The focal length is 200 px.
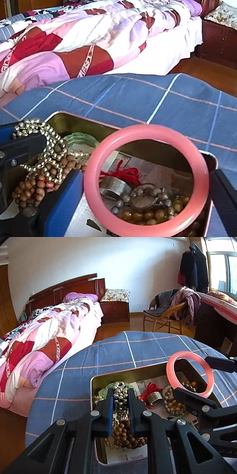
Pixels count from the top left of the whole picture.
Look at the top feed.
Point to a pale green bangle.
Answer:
(80, 141)

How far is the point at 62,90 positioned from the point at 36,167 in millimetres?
192

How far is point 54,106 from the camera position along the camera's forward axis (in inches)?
12.27

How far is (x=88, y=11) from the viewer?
1.132m

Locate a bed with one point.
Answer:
(73, 41)

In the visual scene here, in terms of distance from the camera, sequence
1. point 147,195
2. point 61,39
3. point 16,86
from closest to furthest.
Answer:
1. point 147,195
2. point 16,86
3. point 61,39

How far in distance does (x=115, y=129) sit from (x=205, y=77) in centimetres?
165.8

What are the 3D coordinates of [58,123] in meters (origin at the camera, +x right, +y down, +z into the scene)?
(-0.077, 0.007, 0.242)

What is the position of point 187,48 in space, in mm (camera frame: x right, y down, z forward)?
(561, -593, 1488)

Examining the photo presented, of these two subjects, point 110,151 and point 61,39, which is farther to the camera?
point 61,39

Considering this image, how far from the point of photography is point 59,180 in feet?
0.553

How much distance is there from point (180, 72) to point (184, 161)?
64.39 inches

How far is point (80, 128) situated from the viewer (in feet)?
0.776

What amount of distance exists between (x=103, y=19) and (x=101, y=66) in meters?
0.347

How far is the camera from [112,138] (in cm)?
13.0

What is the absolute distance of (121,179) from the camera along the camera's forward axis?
197 mm

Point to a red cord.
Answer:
[124, 174]

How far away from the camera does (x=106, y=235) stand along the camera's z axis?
0.520 ft

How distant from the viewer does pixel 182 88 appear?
1.080ft

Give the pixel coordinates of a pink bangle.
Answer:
[146,182]

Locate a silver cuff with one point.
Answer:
(115, 188)

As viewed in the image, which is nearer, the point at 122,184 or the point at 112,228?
the point at 112,228
